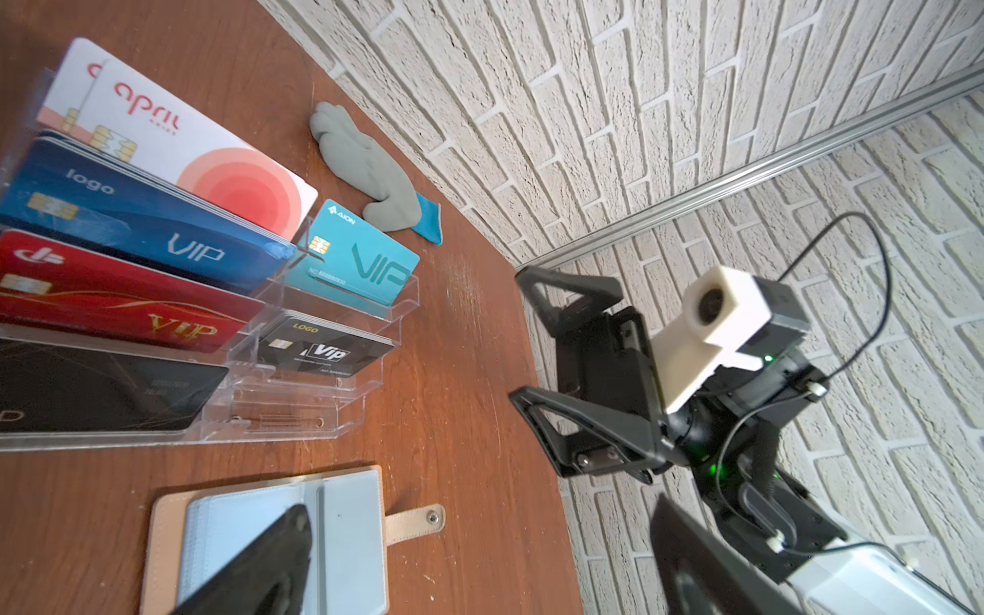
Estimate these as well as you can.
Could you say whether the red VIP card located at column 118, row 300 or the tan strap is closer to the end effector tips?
The red VIP card.

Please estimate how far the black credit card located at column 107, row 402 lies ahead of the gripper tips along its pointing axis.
About 6.7 cm.

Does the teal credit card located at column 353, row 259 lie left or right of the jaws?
Going by the photo, left.

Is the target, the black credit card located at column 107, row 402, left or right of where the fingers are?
It's left for the black credit card located at column 107, row 402.

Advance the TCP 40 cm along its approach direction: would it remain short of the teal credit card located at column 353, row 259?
nope

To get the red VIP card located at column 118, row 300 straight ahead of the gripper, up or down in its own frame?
In the gripper's own frame, pointing straight at the red VIP card located at column 118, row 300 requires the gripper to move up.

